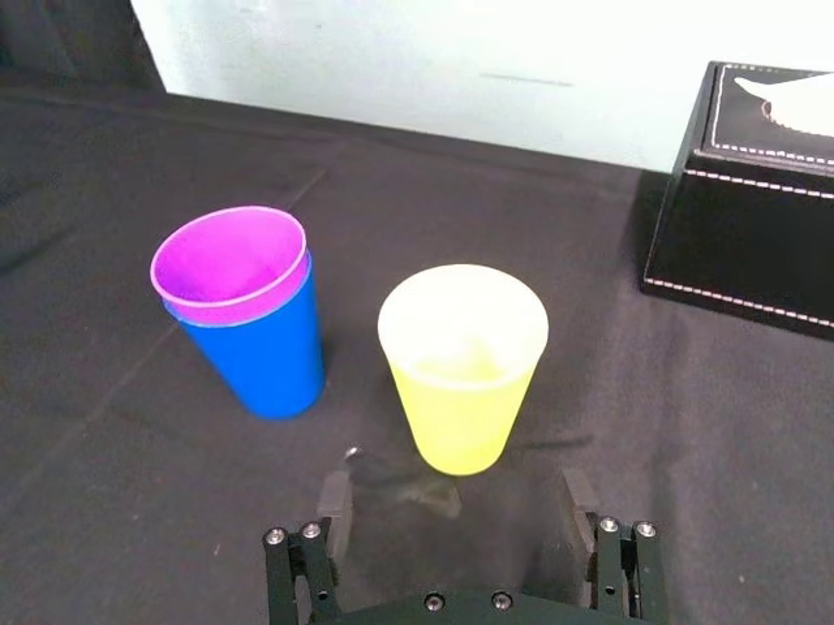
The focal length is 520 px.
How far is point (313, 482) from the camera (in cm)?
24.1
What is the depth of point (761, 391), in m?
0.265
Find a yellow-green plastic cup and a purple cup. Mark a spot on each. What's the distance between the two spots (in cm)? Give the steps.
Yellow-green plastic cup: pixel (461, 328), depth ≈ 23.1 cm
Purple cup: pixel (236, 261), depth ≈ 24.6 cm
Offset in the image plane ≈ 11.2 cm
Depth offset = 24.6 − 23.1 = 1.5 cm
Straight-line distance = √(offset in the image plane² + depth offset²) = √(11.2² + 1.5²) = 11.3 cm
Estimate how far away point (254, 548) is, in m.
0.221
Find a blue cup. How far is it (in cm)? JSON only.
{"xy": [267, 357], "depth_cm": 22.3}
